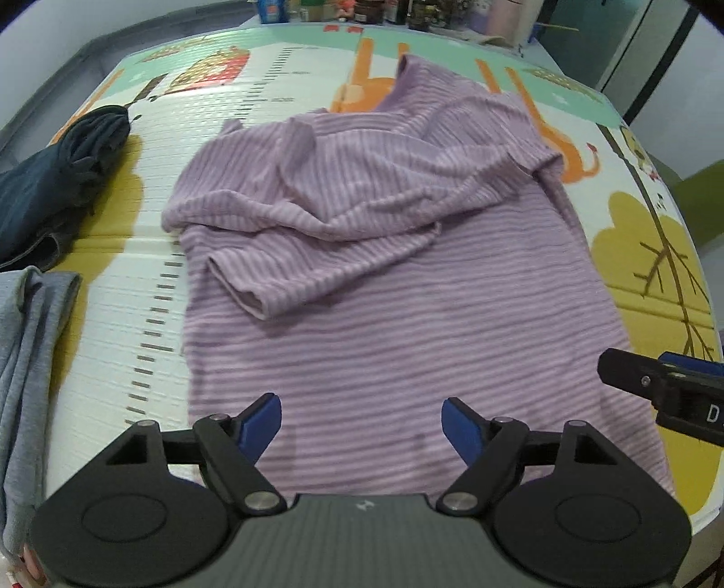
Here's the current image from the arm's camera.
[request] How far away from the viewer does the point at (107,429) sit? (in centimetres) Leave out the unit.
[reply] 20.4
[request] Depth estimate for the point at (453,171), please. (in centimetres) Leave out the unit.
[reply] 29.6
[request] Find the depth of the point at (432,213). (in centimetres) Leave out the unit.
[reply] 26.9
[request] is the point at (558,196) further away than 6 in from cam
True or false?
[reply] True.
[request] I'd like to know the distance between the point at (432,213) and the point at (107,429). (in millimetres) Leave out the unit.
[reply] 322
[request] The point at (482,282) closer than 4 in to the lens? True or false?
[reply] False.
